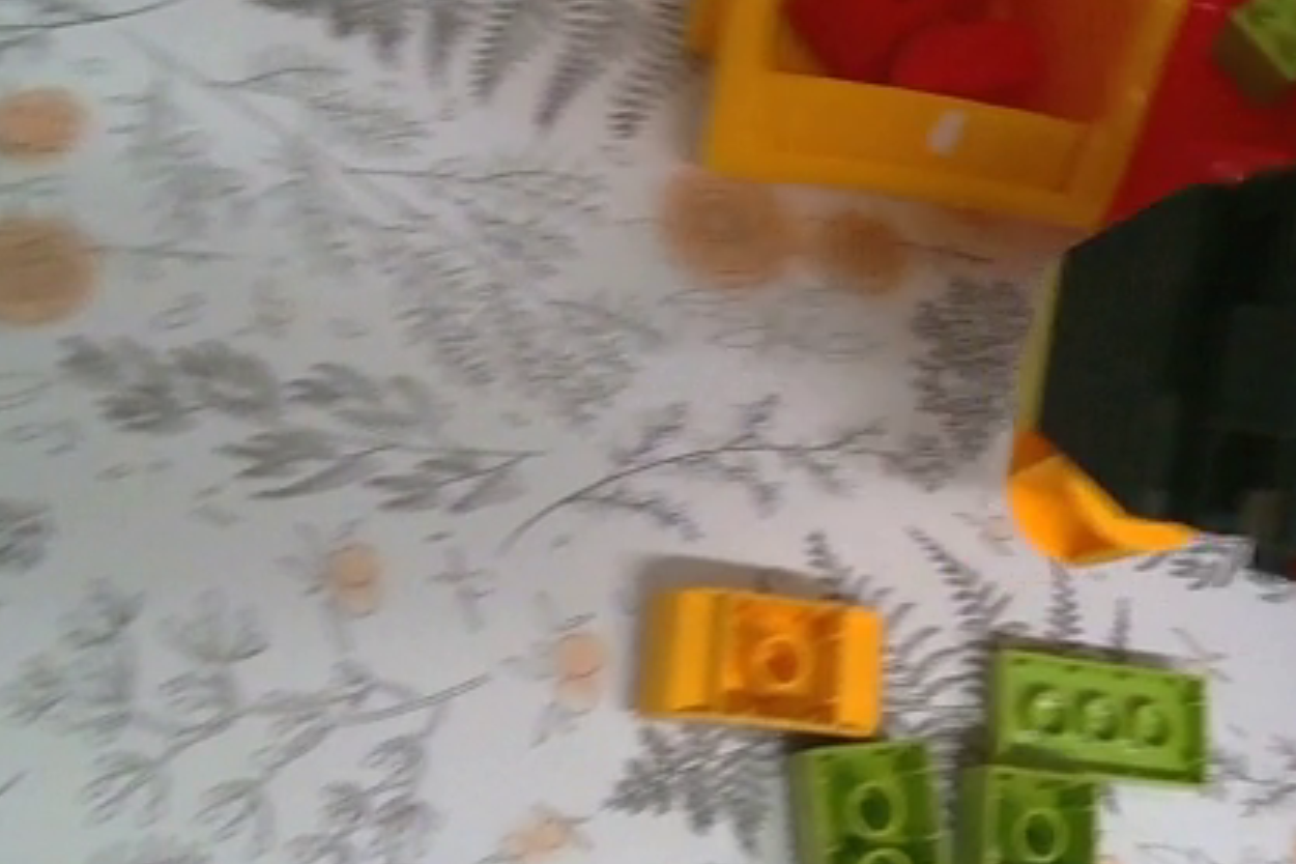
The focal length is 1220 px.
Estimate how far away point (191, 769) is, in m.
0.270
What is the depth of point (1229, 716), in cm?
35.7
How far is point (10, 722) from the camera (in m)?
0.261
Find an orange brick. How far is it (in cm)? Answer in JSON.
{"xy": [766, 666], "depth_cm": 30.2}
